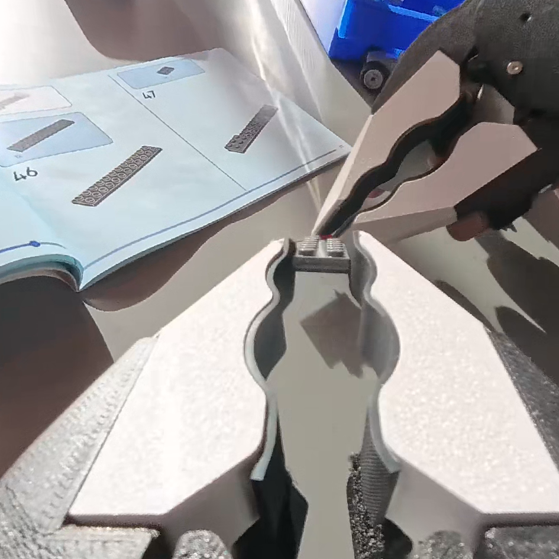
Point (530,32) appears at a camera distance of 19.4 cm.
The distance from point (133,369) to point (503,42) is 20.1 cm.
Point (393,172) lies at a distance from point (466,280) of about 8.3 cm.
Looking through the camera, point (133,369) is about 8.9 cm away.
From the viewpoint of this photo, point (393,172) is 22.4 cm away.
Point (286,292) is at a depth of 12.9 cm.
